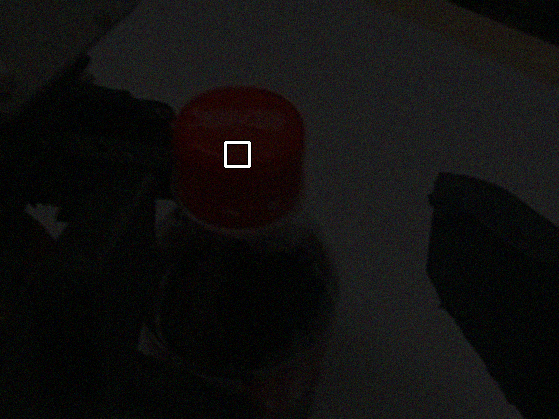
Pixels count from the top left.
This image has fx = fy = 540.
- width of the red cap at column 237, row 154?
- ~29 mm.
